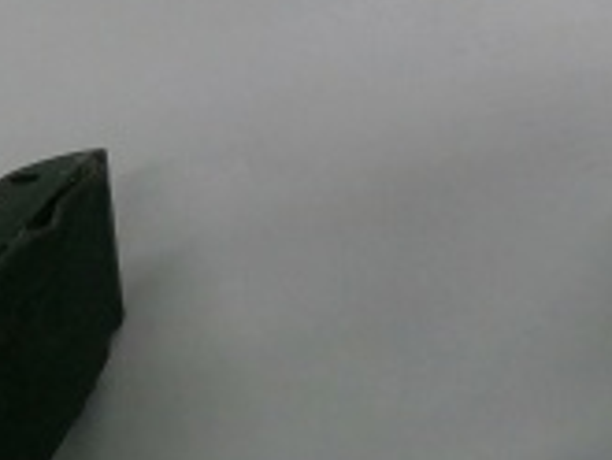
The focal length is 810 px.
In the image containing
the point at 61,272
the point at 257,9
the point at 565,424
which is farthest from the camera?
the point at 257,9

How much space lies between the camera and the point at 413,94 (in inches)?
4.89

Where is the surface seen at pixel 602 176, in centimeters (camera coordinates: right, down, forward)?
(4.5, -0.8, 12.0)

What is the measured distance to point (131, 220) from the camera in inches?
4.78

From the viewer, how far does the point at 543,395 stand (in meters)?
0.109

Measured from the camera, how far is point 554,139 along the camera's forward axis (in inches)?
4.82

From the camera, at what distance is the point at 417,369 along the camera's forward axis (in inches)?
4.40

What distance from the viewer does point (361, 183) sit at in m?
0.120

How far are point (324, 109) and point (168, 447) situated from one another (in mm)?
53

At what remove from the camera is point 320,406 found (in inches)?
4.36

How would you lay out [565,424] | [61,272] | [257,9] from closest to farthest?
[61,272] → [565,424] → [257,9]

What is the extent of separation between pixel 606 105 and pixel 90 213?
79 mm

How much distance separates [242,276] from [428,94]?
0.040 metres

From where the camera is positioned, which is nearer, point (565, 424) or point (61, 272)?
point (61, 272)

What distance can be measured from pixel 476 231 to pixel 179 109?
0.049m

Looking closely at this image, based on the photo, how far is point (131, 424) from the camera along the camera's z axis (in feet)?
0.361

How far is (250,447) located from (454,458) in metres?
0.027

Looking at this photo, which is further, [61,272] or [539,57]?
[539,57]

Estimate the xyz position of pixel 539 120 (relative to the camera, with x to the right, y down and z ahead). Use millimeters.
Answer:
(37, -17, 123)

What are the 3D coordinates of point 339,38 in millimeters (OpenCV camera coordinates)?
(6, -31, 128)

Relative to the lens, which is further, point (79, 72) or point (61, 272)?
point (79, 72)

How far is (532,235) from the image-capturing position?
11.8 centimetres

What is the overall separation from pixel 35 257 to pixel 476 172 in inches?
2.69
